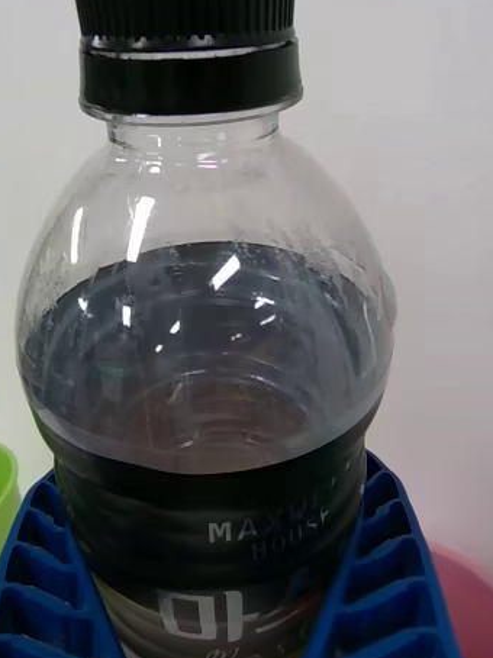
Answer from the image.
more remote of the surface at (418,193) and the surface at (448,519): The surface at (448,519)
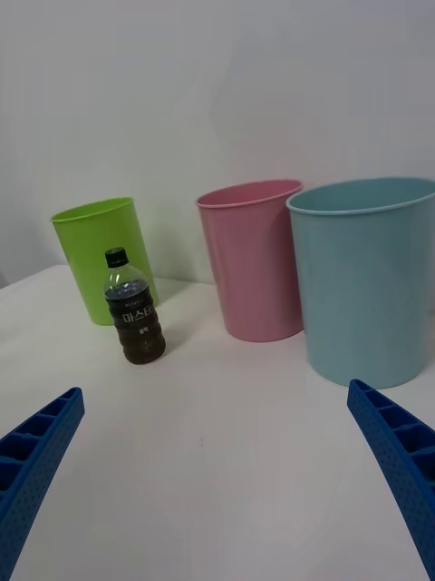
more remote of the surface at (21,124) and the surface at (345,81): The surface at (21,124)
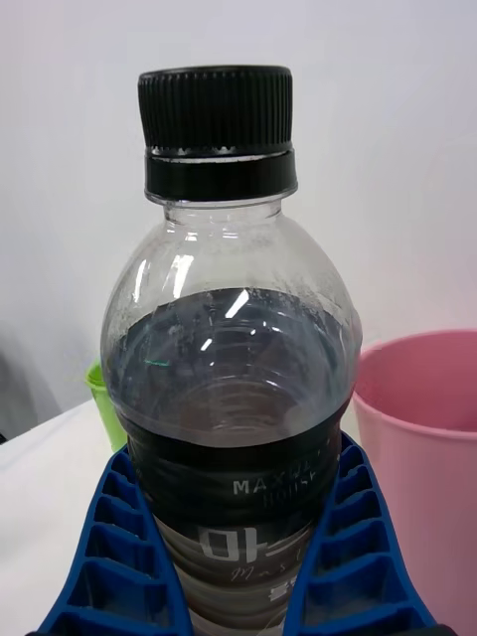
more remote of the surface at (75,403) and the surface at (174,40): The surface at (75,403)
